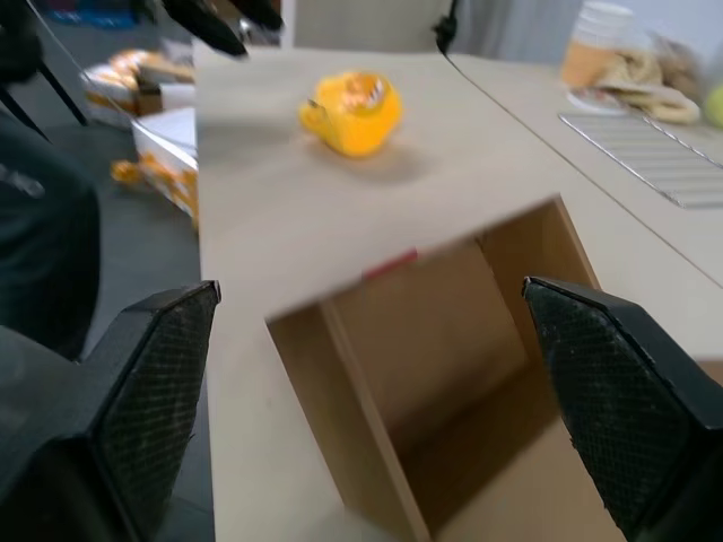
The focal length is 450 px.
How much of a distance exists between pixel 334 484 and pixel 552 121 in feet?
1.808

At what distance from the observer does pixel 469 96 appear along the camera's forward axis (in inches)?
24.03

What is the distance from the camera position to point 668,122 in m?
0.639

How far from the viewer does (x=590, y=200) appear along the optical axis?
42.0 cm

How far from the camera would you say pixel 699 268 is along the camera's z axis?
1.161ft

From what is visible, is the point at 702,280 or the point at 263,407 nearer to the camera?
the point at 263,407

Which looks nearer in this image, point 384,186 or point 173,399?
point 173,399

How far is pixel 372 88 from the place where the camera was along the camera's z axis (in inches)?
15.93

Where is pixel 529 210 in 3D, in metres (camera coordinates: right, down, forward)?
(0.091, -0.031, 0.231)

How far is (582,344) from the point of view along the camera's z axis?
8.0cm

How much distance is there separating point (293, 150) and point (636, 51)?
0.634 metres

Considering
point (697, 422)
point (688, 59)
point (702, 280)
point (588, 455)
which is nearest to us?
point (697, 422)

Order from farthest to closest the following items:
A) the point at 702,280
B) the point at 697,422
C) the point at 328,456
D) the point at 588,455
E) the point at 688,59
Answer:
the point at 688,59 → the point at 702,280 → the point at 328,456 → the point at 588,455 → the point at 697,422

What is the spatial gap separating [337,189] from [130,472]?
338mm

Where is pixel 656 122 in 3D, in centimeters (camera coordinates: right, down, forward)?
(43.8, -21.3, 63.4)

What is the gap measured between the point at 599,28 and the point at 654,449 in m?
0.769

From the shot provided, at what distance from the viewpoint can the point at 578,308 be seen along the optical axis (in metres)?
0.082

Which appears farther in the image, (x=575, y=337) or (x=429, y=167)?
(x=429, y=167)

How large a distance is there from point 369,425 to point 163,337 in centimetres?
8.3

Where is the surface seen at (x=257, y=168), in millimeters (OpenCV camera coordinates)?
(-86, -90, 396)

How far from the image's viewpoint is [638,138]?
569 mm

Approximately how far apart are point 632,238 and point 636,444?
369 millimetres

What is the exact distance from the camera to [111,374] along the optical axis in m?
0.062
